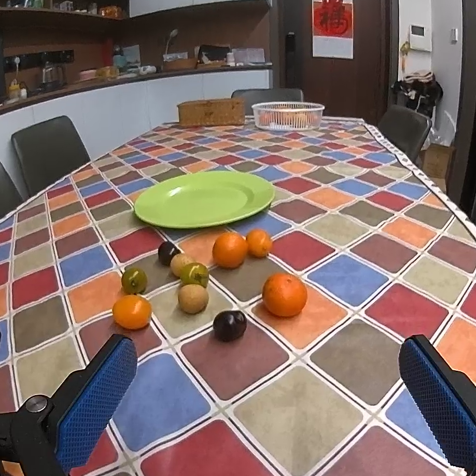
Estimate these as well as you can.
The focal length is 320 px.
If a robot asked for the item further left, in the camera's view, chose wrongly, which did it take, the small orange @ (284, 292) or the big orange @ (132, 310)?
The small orange
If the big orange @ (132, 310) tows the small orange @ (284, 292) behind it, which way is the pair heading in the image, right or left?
Left
